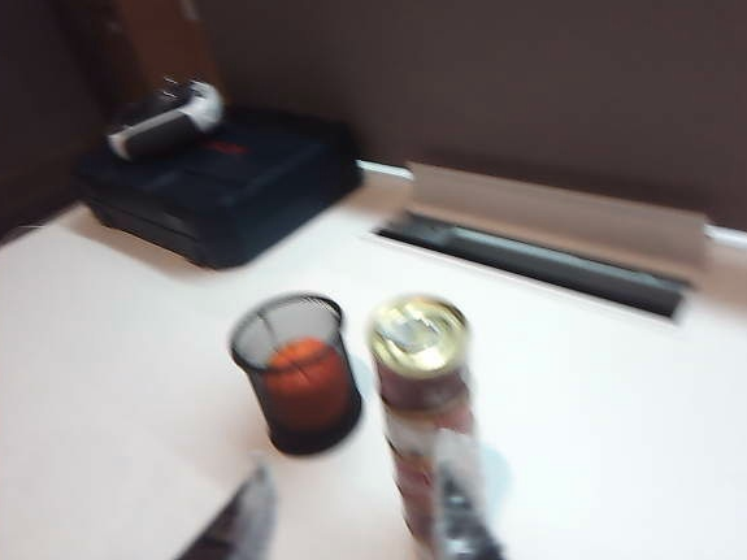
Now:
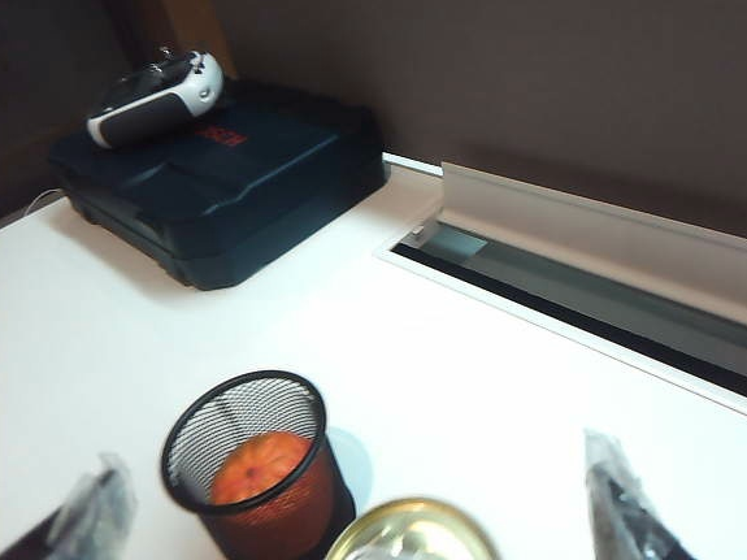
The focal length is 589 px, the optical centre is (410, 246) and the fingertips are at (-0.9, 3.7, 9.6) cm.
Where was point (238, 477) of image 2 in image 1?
[282, 357]
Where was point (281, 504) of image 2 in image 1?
[313, 375]
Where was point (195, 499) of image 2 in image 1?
[255, 366]
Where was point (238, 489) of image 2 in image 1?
[283, 362]
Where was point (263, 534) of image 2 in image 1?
[299, 399]
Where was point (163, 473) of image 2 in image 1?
[232, 353]
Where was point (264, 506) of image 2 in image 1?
[302, 373]
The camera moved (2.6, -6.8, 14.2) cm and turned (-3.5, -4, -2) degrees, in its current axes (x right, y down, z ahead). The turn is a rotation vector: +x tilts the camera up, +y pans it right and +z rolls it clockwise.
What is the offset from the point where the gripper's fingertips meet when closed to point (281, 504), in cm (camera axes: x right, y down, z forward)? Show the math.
In image 1: (313, 375)
Lens distortion: small
Corrected for the turn = (313, 375) rotated by (3.5, 4, 2) degrees = (352, 334)
Disparity in y = 334 - 504 = -170 px
Pixels from centre = 334 - 246 = 88 px
Depth = (focal length * move down - pixels from centre * move ahead) / disparity = (589 * (-6.8) - 88 * 14.2) / (-170) = (-4005.2 - 1249.6) / (-170) = -5254.8 / (-170) = 30.9 cm
Right of the camera = (x - centre x) * depth / focal length = (281 - 410) * 30.9 / 589 = -6.8 cm
Down from the camera = (y - centre y) * depth / focal length = (504 - 246) * 30.9 / 589 = 13.5 cm
Offset = (right, down, depth) - fingertips = (-6.8, 13.5, 30.9) - (-0.9, 3.7, 9.6) = (-5.9, 9.8, 21.3) cm
If I closed now, would that point be between the fingertips? no
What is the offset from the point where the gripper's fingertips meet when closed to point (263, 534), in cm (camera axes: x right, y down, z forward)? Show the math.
In image 1: (299, 399)
Lens distortion: small
Corrected for the turn = (299, 399) rotated by (3.5, 4, 2) degrees = (338, 357)
Disparity in y = 357 - 534 = -177 px
Pixels from centre = 357 - 246 = 111 px
Depth = (focal length * move down - pixels from centre * move ahead) / disparity = (589 * (-6.8) - 111 * 14.2) / (-177) = (-4005.2 - 1576.2) / (-177) = -5581.4 / (-177) = 31.5 cm
Right of the camera ≈ -7.8 cm
Down from the camera ≈ 15.3 cm
Offset = (right, down, depth) - fingertips = (-7.8, 15.3, 31.5) - (-0.9, 3.7, 9.6) = (-6.9, 11.6, 21.9) cm
If I closed now, would that point be between the fingertips? no
